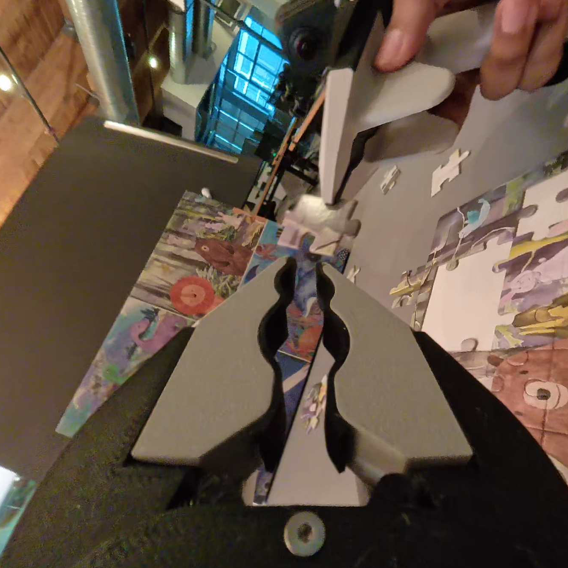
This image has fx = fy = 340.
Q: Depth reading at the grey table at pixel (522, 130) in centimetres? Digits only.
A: 22.4
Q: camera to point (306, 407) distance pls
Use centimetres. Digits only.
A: 34.7
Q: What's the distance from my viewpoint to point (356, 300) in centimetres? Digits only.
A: 10.7
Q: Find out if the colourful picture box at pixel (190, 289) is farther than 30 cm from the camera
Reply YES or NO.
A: YES
